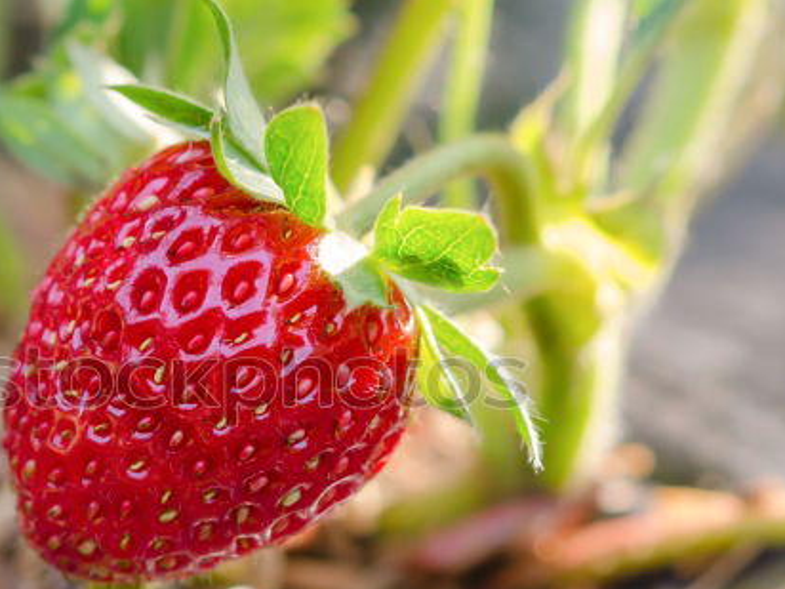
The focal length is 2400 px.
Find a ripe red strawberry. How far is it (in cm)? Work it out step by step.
Location: (197, 382)
Opposite edges: (63, 568), (303, 222)
Apparent size = √((303 − 63)² + (568 − 222)²) = 421 px
Physical size ≈ 3.4 cm
Depth = focal length × physical size ÷ apparent size = 2400 × 3.4 ÷ 421 = 19.4 cm
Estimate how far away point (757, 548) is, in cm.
27.1
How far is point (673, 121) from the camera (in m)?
0.278
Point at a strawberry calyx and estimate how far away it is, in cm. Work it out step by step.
Location: (351, 260)
Opposite edges: (199, 0), (538, 435)
Apparent size = √((538 − 199)² + (435 − 0)²) = 551 px
Physical size ≈ 4.3 cm
Depth = focal length × physical size ÷ apparent size = 2400 × 4.3 ÷ 551 = 18.7 cm
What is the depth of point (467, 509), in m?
0.278
